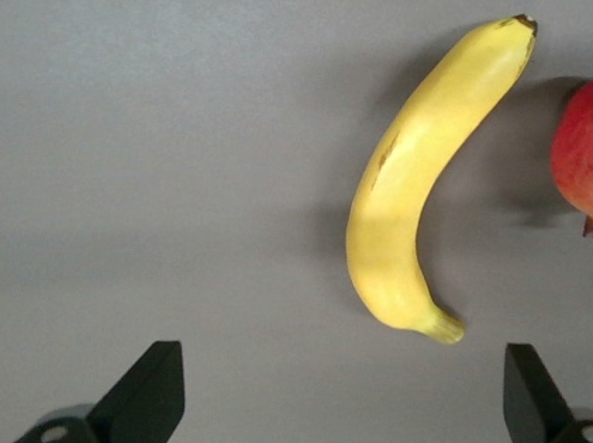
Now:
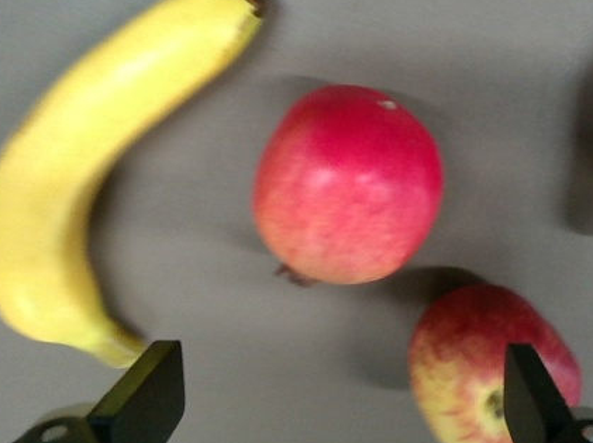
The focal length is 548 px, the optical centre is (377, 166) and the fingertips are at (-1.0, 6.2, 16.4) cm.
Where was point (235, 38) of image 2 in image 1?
[525, 57]
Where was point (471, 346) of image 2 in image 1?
out of view
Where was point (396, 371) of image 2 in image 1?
out of view
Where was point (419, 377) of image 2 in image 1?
out of view
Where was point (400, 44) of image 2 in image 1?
out of view
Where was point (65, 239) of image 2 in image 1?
[414, 242]
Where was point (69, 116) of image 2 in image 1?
[417, 142]
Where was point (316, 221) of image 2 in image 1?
out of view
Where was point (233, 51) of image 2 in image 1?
[522, 67]
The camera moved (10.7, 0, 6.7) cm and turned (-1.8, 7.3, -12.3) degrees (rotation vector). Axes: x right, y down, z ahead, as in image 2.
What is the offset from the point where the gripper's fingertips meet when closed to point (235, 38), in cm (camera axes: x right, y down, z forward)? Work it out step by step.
In image 1: (525, 57)
Lens distortion: small
Without the rotation = (525, 57) rotated by (1.8, -7.3, 12.3) degrees = (474, 68)
Disparity in x = 474 - 235 = 239 px
Pixels from centre = 474 - 377 = 97 px
Depth = (focal length · move right - pixels from centre · move ahead) / disparity = (548 · 10.7 - 97 · 6.7) / 239 = (5863.6 - 649.9) / 239 = 5213.7 / 239 = 21.8 cm
Right of the camera = (x - centre x) · depth / focal length = (235 - 377) · 21.8 / 548 = -5.6 cm
Down from the camera = (y - centre y) · depth / focal length = (38 - 166) · 21.8 / 548 = -5.1 cm
From the fingertips = (right, down, depth) - fingertips = (-5.6, -5.1, 21.8) - (-1.0, 6.2, 16.4) = (-4.6, -11.3, 5.4) cm
Is that point where the fingertips would close? no
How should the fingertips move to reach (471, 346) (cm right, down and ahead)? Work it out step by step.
In image 1: out of view, so can't triangulate
Depth by eye ≈ 22.7 cm
Right of the camera = (x - centre x) · depth / focal length = (471 - 377) · 22.7 / 548 = 3.9 cm
Down from the camera = (y - centre y) · depth / focal length = (346 - 166) · 22.7 / 548 = 7.5 cm
From the fingertips = (right, down, depth) - fingertips = (3.9, 7.5, 22.7) - (-1.0, 6.2, 16.4) = (4.9, 1.3, 6.3) cm
Is that point where the fingertips would close? no
